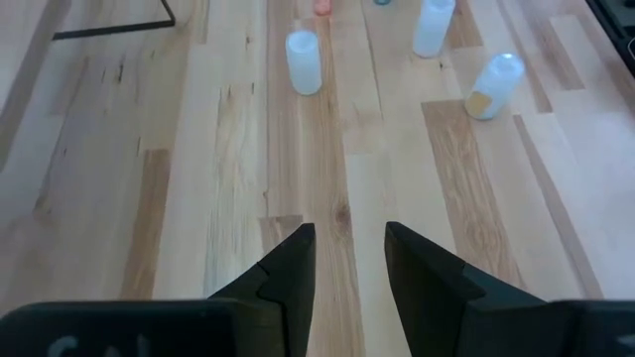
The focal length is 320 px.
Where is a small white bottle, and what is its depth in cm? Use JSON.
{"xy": [503, 72], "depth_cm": 28.2}
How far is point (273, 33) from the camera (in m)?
0.40
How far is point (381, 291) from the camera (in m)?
0.27
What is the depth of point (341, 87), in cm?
35.9
